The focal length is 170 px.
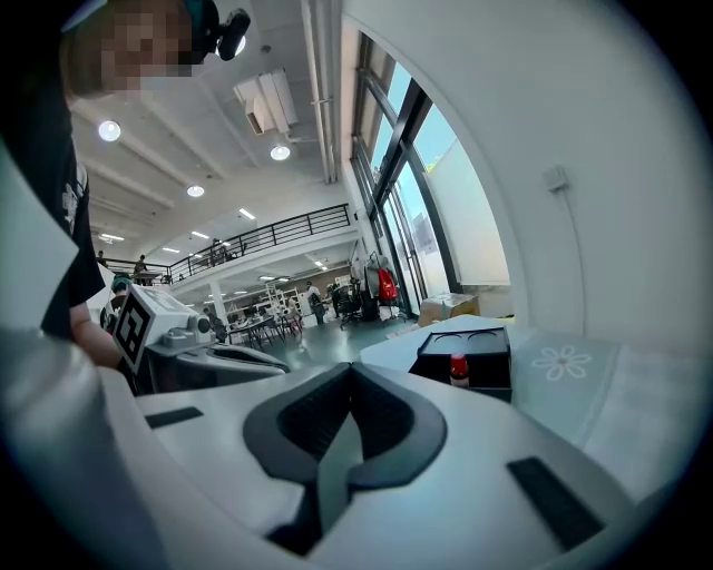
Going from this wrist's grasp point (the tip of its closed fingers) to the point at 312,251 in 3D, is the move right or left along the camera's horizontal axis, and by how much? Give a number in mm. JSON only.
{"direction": "left", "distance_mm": 1287}

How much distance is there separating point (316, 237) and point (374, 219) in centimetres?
186.3

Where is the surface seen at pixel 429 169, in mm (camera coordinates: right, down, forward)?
(812, -1227, 1552)

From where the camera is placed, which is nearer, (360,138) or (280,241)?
(360,138)

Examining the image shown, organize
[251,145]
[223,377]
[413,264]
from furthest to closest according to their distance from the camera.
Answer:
1. [251,145]
2. [413,264]
3. [223,377]

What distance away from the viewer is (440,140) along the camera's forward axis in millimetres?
1211

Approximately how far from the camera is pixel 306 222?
5.077m

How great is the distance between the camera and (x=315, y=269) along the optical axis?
5.550 m

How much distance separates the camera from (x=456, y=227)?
4.836ft

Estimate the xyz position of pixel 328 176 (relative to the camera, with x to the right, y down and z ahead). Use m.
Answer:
(-0.879, -3.436, 4.922)

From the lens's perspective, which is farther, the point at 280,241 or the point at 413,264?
the point at 280,241

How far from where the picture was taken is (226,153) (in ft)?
11.351

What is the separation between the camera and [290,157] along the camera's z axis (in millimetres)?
4361

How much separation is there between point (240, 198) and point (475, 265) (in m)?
6.538

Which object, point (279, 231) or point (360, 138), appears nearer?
point (360, 138)

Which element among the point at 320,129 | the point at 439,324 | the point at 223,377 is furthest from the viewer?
the point at 320,129

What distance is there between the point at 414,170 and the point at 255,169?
552.5 cm

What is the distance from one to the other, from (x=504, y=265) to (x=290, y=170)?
607.8 centimetres

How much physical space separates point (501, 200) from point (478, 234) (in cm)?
69.2

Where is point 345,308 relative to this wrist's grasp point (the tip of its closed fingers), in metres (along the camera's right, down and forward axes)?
(-0.242, 0.681, 4.388)

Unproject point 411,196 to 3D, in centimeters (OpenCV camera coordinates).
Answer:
(76.0, -114.9, 205.8)

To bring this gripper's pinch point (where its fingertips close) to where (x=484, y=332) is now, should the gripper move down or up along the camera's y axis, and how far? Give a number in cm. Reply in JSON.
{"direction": "down", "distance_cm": 9.8}

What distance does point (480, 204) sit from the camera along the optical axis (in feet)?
3.561

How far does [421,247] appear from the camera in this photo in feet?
7.148

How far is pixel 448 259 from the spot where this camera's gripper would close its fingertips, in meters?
1.900

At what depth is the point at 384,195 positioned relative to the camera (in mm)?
2863

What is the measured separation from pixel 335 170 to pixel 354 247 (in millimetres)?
2587
